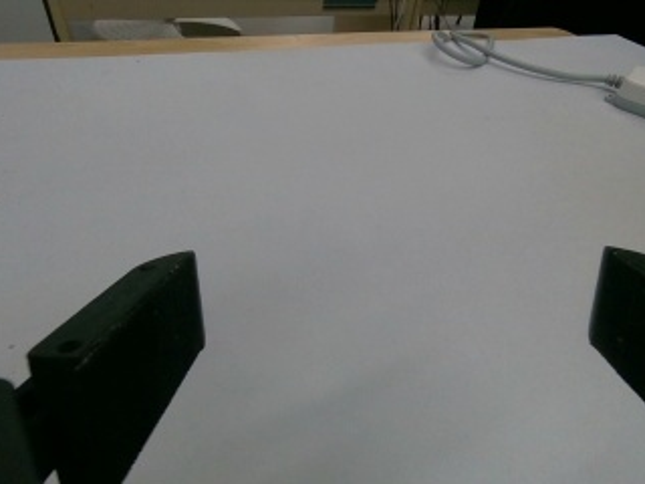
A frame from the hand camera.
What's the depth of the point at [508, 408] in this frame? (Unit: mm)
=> 165 mm, roughly.
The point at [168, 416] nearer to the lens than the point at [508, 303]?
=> Yes.
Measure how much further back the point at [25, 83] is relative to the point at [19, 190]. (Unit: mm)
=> Close to 86 mm.
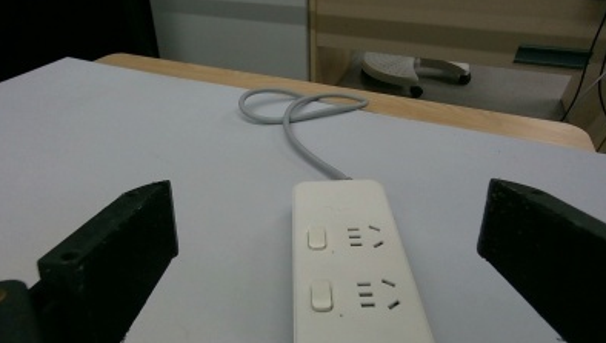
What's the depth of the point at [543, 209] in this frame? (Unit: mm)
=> 77 mm, roughly.
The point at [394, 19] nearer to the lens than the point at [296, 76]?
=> Yes.
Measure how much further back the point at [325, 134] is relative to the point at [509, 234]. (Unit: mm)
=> Close to 283 mm.
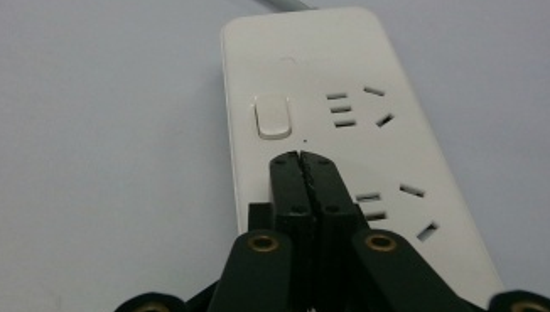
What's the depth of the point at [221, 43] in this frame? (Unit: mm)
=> 154 mm, roughly.
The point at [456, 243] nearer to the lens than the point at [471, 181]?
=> Yes.
